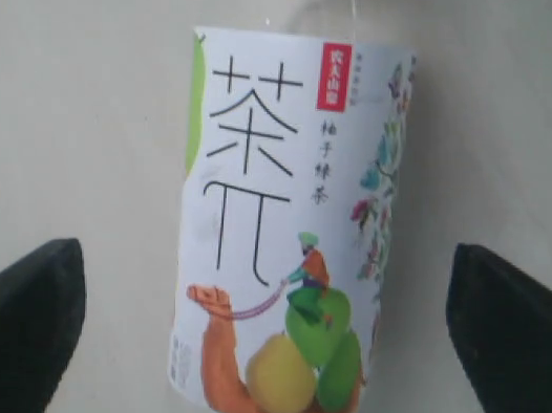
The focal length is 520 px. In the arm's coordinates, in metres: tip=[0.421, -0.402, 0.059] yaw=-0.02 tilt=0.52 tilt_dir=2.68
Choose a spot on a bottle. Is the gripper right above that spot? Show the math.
Bottle: pixel (291, 229)
Spot straight below the gripper: (303, 255)
Gap right in the picture ≈ -0.003 m
Gap up in the picture ≈ 0.007 m
Picture right, in the arm's axes = (cos(yaw), sin(yaw)) = (cos(-0.02), sin(-0.02)) = (1.000, -0.020)
Picture up, in the arm's axes = (-sin(yaw), cos(yaw)) = (0.020, 1.000)
Move = gap right × picture right + gap up × picture up = -0.003 × (1.000, -0.020) + 0.007 × (0.020, 1.000) = (-0.003, 0.007) m
Target = tip + move = (0.421, -0.402) + (-0.003, 0.007) = (0.418, -0.395) m
Distance to move = √((-0.003)² + 0.007²) = 0.008 m
Lined up (within 0.02 m)? 0.008 < 0.02, so yes
